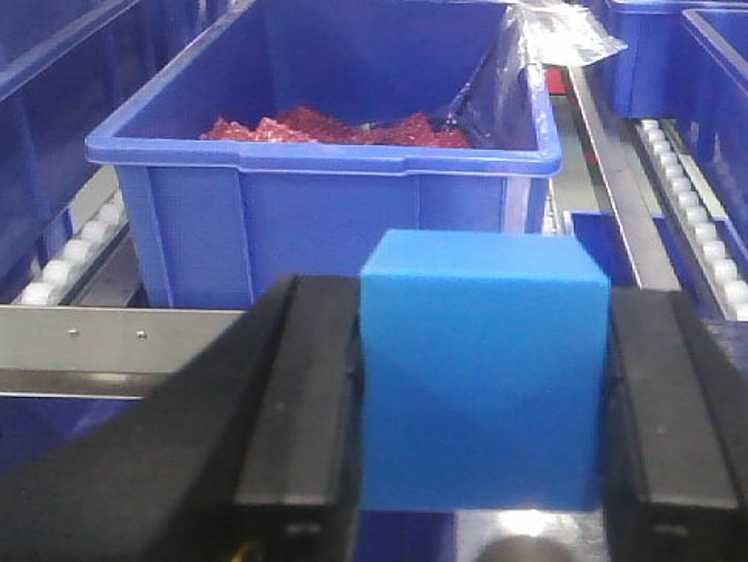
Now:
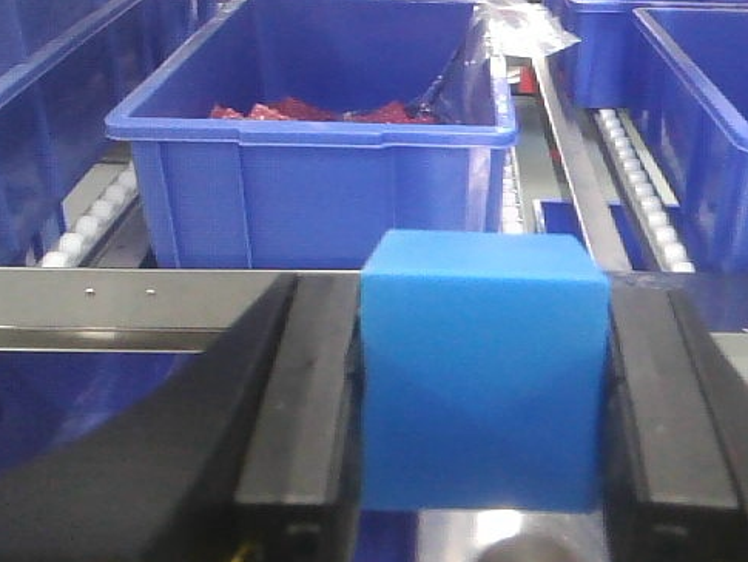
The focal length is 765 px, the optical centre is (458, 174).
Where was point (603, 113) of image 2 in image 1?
[646, 124]
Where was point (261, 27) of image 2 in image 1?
[273, 28]
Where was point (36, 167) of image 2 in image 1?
[19, 186]
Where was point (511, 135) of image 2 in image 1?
[555, 161]
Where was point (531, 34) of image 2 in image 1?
[570, 39]
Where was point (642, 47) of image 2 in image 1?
[692, 53]
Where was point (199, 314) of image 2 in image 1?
hidden
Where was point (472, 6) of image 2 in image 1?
[504, 7]
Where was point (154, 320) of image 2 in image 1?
[145, 364]
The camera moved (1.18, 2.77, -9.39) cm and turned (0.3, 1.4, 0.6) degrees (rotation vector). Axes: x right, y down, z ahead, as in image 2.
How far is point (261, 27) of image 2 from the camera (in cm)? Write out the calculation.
In image 1: (273, 28)
Lens distortion: small
Corrected for the turn = (273, 28) rotated by (-0.3, -1.4, -0.6) degrees = (252, 33)
Shift in x = 252 - 261 = -9 px, too small to triangulate
Depth by eye ≈ 108.5 cm
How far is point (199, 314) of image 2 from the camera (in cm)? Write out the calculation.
In image 1: hidden, so can't triangulate
Depth by eye ≈ 73.2 cm
